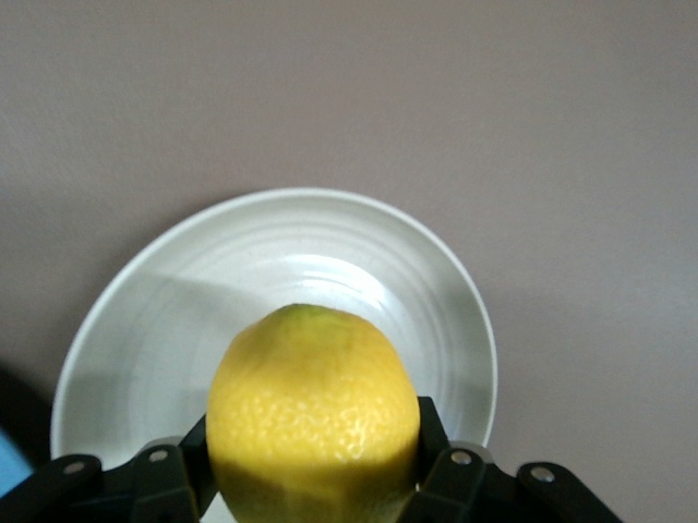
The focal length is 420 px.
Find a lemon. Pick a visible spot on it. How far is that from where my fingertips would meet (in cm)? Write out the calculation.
Where the fingertips would meet: at (325, 425), depth: about 16.4 cm
Lemon: at (313, 411), depth: about 10.4 cm
Ahead = object depth - fingertip depth = 10.4 - 16.4 = -6.0 cm
Right of the fingertips: about 0.1 cm
Down from the fingertips: about -2.7 cm
Total distance = sqrt(ahead^2 + right^2 + down^2) = sqrt((-6.0)^2 + 0.1^2 + (-2.7)^2) = 6.6 cm
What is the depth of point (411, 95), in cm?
22.3
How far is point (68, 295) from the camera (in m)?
0.176
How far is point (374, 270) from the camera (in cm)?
21.2
